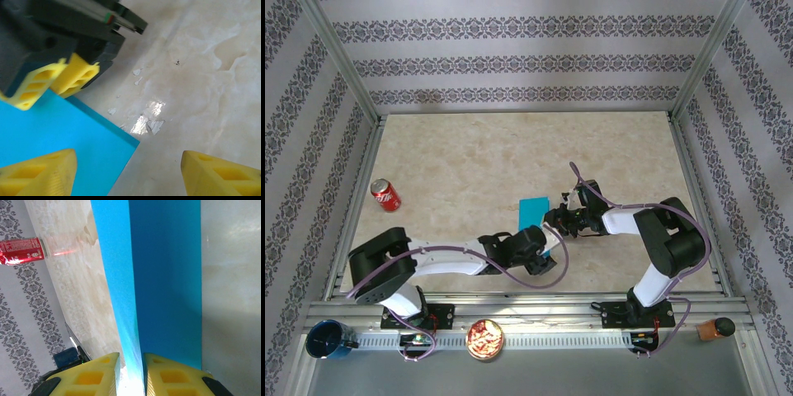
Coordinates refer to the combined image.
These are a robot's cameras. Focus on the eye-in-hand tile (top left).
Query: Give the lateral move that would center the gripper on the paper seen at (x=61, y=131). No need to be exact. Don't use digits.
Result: five centimetres to the left
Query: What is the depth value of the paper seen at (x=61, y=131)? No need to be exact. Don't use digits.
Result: twelve centimetres
